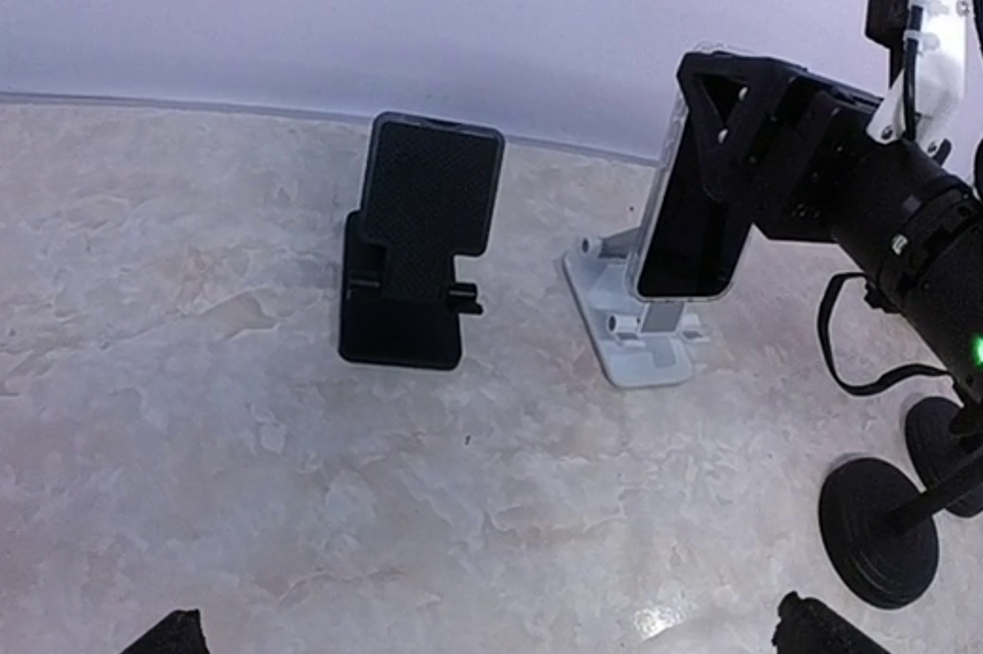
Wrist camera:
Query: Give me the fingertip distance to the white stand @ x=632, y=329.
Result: 33.4 cm
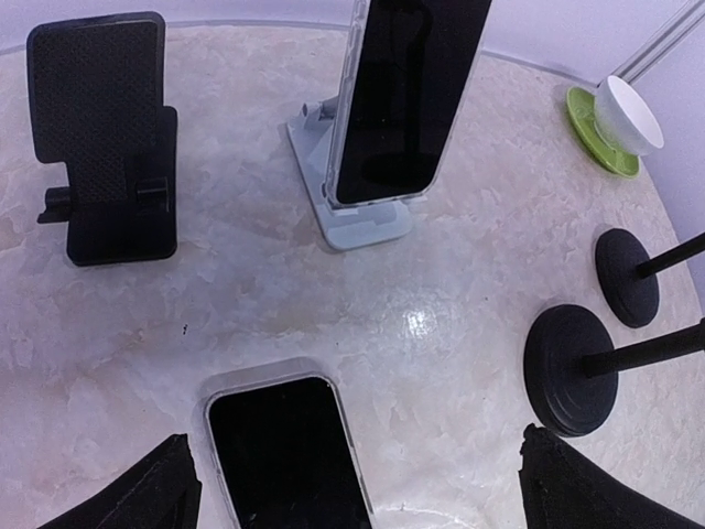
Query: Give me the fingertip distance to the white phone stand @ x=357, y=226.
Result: 17.9 cm
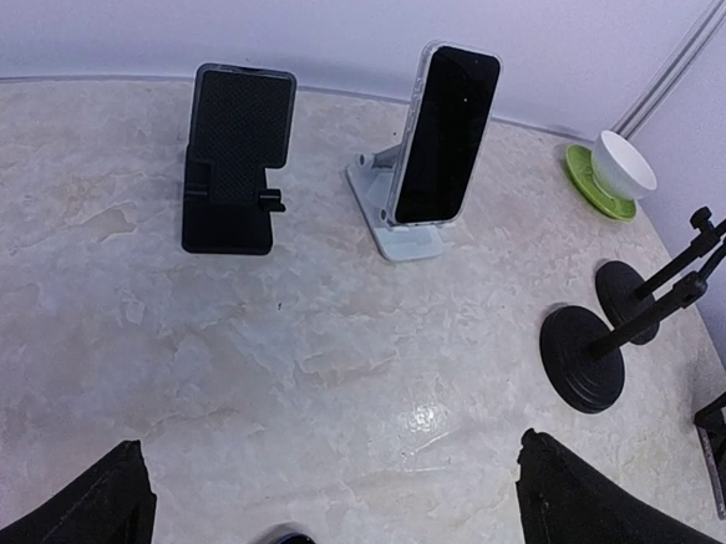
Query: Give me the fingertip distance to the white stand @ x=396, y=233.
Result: 30.2 cm
